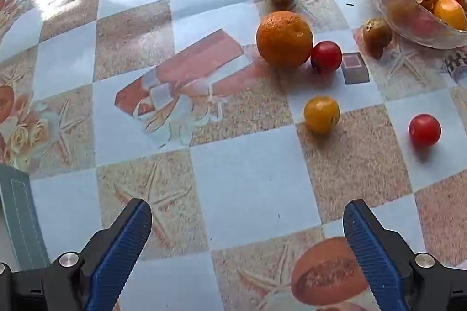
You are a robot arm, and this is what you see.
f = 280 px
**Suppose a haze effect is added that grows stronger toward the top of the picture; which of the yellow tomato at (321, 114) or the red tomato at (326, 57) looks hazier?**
the red tomato

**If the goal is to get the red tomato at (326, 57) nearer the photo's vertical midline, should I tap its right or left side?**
right

